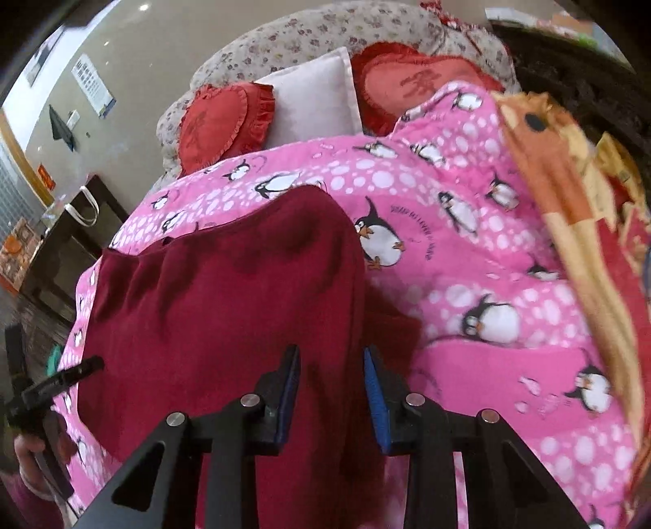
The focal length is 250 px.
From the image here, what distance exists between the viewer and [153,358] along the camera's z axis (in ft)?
0.586

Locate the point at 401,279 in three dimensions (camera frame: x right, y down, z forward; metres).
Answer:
(0.053, -0.007, 0.173)

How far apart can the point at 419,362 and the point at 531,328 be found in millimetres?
95

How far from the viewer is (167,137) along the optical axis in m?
0.695

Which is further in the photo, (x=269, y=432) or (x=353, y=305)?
(x=353, y=305)

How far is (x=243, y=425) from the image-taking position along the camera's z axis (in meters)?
0.064

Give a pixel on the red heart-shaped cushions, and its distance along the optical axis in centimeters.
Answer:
(219,126), 51.4 centimeters

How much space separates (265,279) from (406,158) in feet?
0.673

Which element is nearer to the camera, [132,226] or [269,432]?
[269,432]

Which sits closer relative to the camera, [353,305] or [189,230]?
[353,305]

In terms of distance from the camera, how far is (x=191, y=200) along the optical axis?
12.65 inches

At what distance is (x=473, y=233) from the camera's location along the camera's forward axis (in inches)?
8.34

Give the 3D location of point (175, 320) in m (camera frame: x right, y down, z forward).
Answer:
(-0.130, 0.027, 0.185)

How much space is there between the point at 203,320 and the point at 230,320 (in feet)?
0.097

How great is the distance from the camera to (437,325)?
16.4 cm

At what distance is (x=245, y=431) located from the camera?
6.2 cm

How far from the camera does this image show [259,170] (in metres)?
0.284

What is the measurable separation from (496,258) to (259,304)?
0.727 feet
